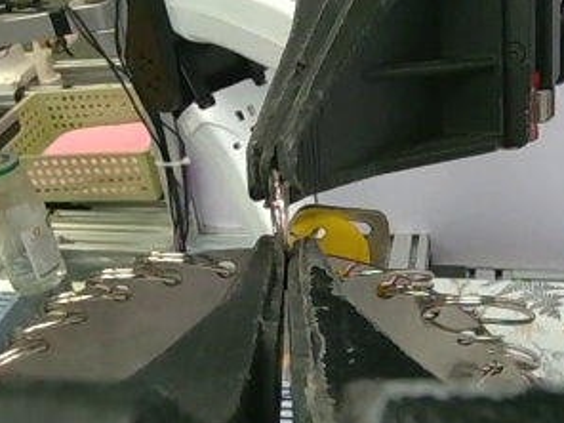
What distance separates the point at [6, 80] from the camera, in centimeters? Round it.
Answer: It's about 137 cm away.
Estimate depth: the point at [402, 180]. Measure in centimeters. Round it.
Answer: About 85 cm.
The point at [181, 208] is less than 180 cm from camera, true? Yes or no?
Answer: yes
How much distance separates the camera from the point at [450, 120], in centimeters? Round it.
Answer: It's roughly 21 cm from the lens.
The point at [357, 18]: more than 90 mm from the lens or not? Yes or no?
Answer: yes
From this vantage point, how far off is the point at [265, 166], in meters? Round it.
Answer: It's roughly 0.16 m from the lens.
